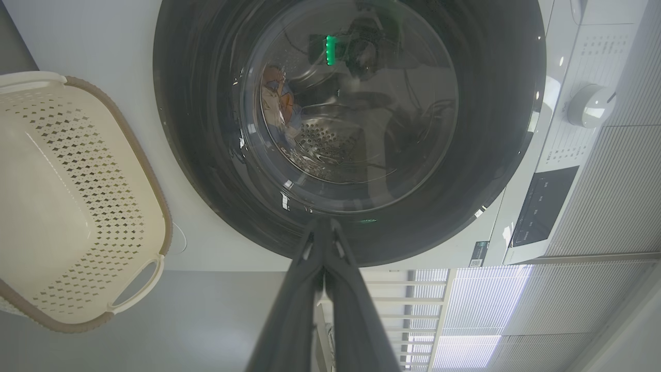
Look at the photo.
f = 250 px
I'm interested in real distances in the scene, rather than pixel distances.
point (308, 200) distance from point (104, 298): 32 centimeters.
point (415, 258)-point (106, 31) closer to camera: Point (106, 31).
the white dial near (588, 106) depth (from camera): 30 centimeters.
